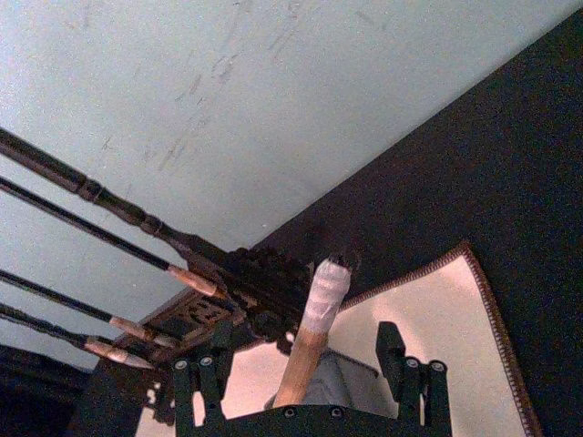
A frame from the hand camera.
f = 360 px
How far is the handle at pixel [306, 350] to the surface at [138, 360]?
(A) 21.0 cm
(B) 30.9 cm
B
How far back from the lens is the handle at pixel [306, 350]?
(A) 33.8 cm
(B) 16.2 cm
B
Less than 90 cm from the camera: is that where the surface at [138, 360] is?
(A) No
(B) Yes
B
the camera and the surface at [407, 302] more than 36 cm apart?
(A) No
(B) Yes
A
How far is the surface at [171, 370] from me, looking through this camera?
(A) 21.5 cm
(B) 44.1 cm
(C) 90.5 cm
B
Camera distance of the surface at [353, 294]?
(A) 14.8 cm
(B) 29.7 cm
B
